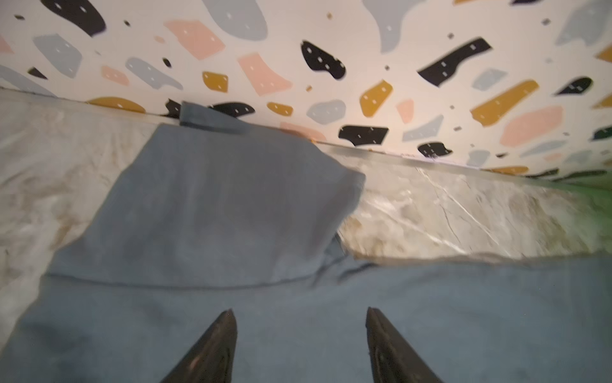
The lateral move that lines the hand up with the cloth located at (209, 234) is 8 cm left.
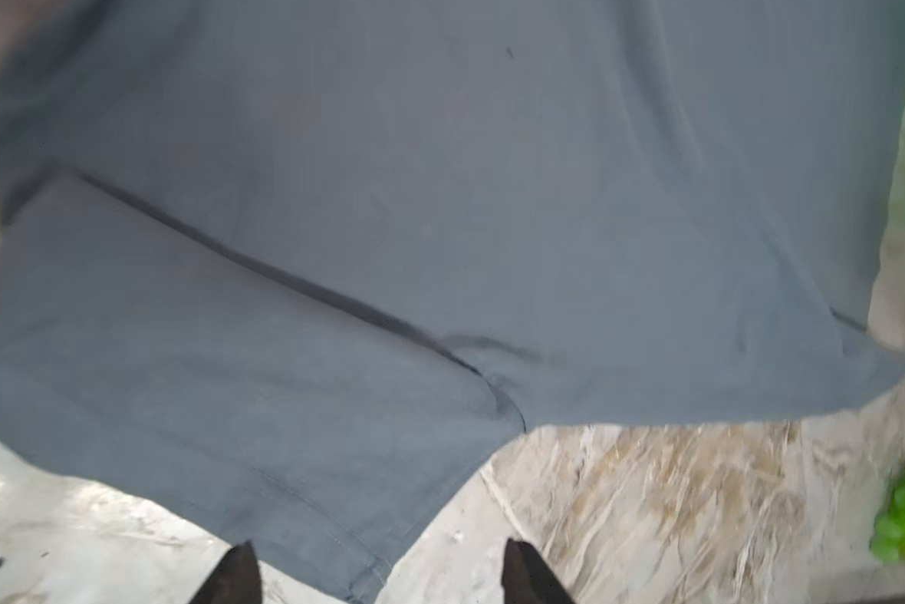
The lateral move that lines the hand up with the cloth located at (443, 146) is 3 cm right.
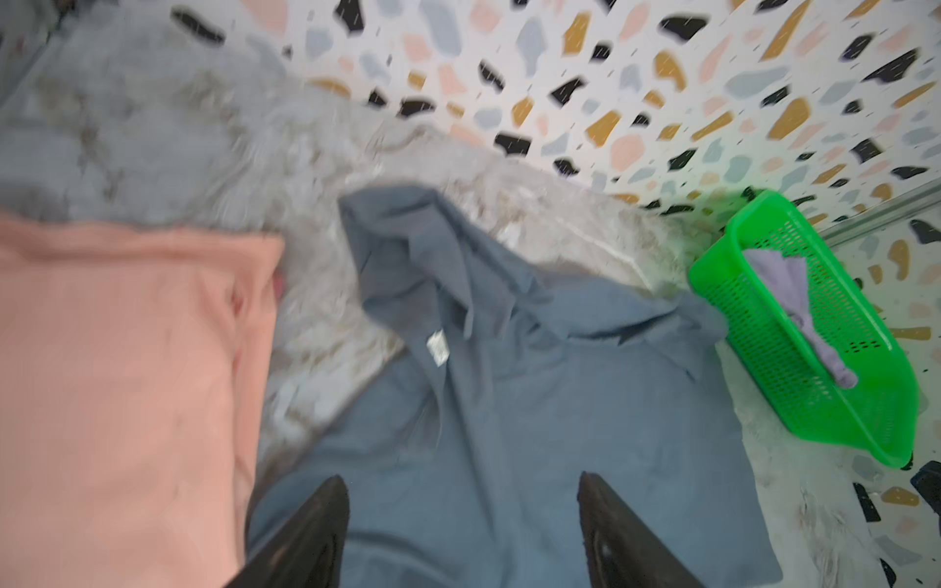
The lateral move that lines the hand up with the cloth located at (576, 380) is 14 cm right.
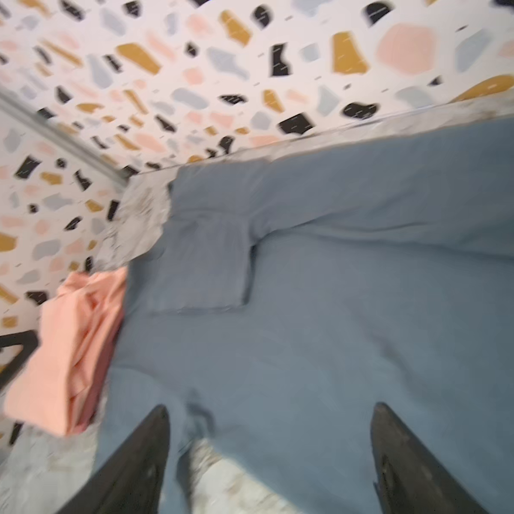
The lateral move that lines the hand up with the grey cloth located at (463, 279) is 17 cm right.
